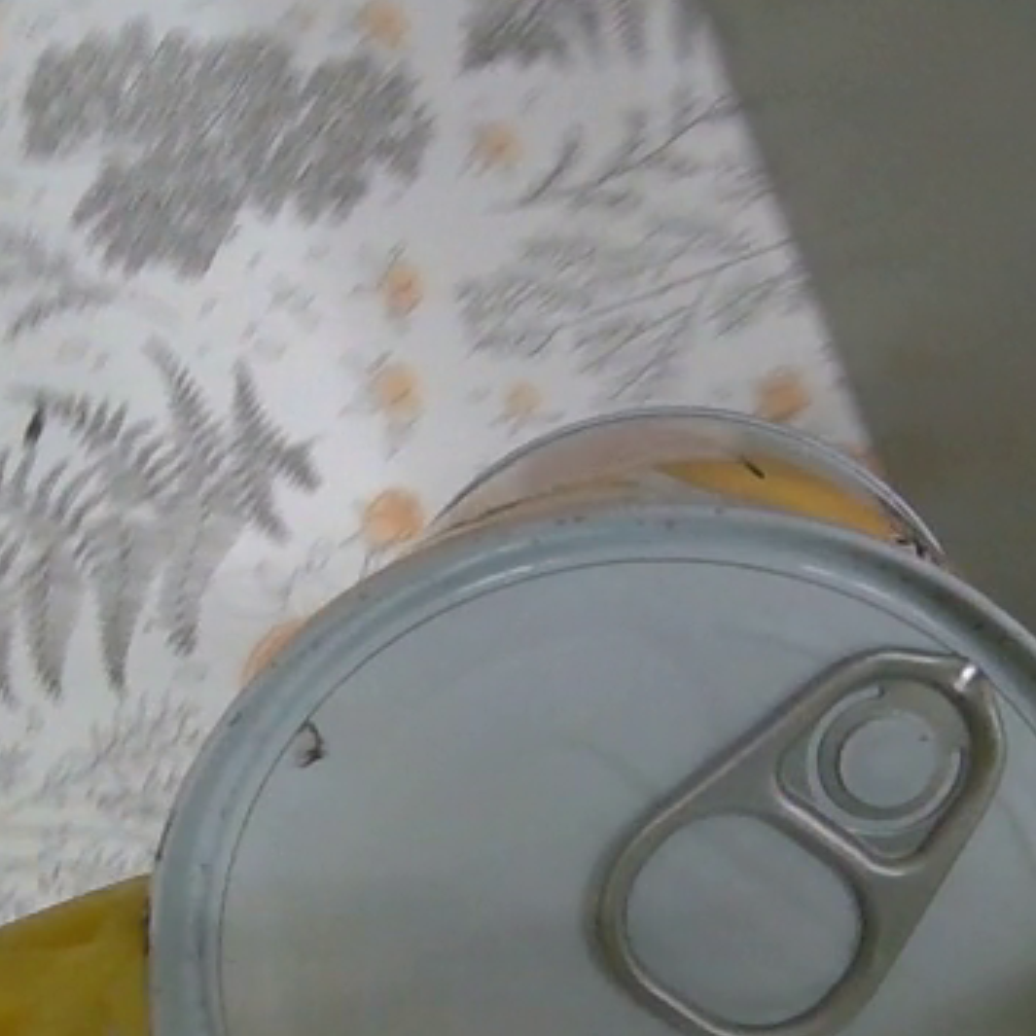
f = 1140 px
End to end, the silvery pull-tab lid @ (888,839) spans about 32mm.
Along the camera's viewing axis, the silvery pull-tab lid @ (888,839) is 79mm out.
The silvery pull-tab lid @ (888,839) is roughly 19mm across.
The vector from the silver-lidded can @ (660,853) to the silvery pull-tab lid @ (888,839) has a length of 16mm.
